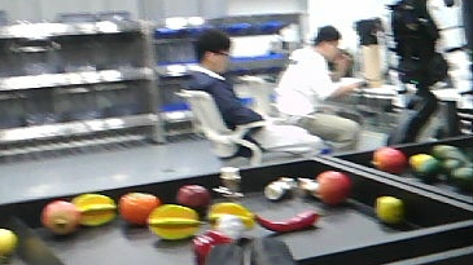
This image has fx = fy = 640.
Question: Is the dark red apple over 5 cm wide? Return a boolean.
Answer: True

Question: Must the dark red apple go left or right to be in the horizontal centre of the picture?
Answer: left

